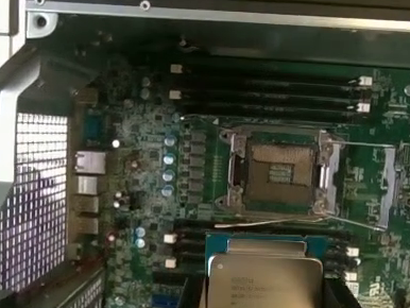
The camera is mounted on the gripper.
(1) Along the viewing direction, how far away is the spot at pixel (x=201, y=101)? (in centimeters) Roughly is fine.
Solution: Approximately 35 cm
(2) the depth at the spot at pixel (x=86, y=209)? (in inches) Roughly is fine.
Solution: Approximately 14 in
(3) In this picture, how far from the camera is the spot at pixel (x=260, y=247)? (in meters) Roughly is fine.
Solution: Approximately 0.15 m
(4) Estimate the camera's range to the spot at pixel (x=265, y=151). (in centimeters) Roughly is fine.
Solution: Approximately 35 cm
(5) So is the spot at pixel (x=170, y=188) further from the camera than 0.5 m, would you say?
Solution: No
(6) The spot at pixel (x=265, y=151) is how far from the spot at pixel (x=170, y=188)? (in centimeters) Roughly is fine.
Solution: Approximately 8 cm
